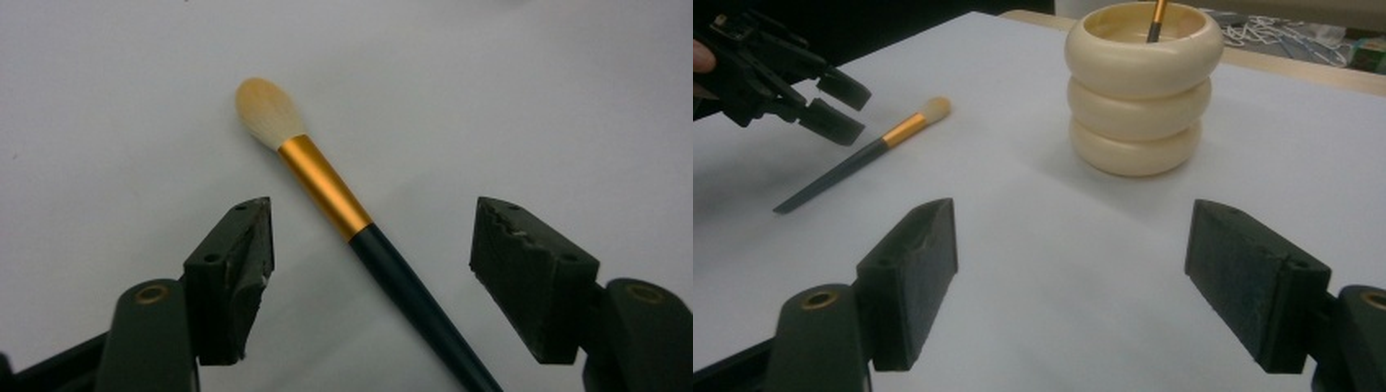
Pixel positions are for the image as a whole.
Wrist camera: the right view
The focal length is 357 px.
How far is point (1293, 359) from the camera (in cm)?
7.1
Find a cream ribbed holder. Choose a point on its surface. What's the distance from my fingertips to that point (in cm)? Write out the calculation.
Where the fingertips would meet: pixel (1067, 216), depth ≈ 11.2 cm
Cream ribbed holder: pixel (1141, 90), depth ≈ 21.8 cm
Ahead = object depth − fingertip depth = 21.8 − 11.2 = 10.6 cm
Right of the fingertips ≈ 5.4 cm
Down from the fingertips ≈ -7.1 cm
Straight-line distance = √(ahead² + right² + down²) = √(10.6² + 5.4² + (-7.1)²) = 13.9 cm
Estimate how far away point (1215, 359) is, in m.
0.172
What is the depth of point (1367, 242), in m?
0.211
